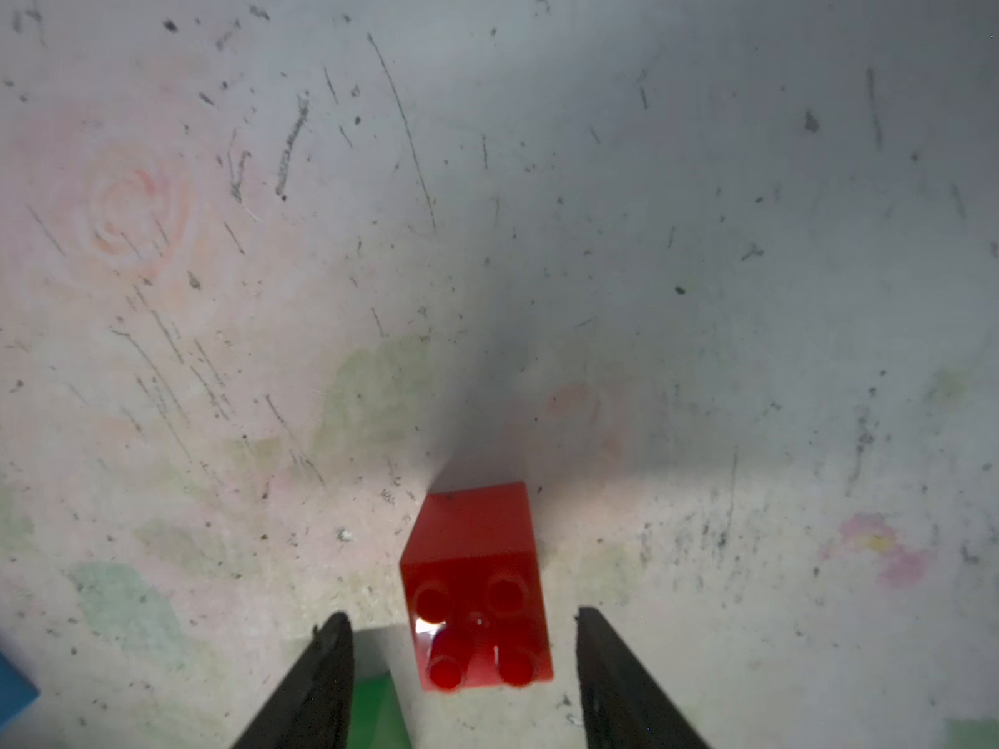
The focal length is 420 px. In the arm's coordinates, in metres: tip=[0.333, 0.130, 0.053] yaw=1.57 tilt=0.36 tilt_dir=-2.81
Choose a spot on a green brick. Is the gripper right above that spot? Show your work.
Green brick: at (375, 716)
Spot straight below the gripper: (457, 628)
Error right in the image ~ -0.029 m
Error up in the image ~ -0.051 m
Image right, in the arm's axes = (cos(yaw), sin(yaw)) = (cos(1.57), sin(1.57)) = (0.001, 1.000)
Image up, in the arm's axes = (-sin(yaw), cos(yaw)) = (-1.000, 0.001)
Move = error right * image right + error up * image up = -0.029 * (0.001, 1.000) + (-0.051) * (-1.000, 0.001) = (0.051, -0.029) m
New position = tip + move = (0.333, 0.130) + (0.051, -0.029) = (0.384, 0.101) m
Distance to move = sqrt(0.051**2 + (-0.029)**2) = 0.059 m
Lined up (within 0.02 m)? 0.059 >= 0.02, so no
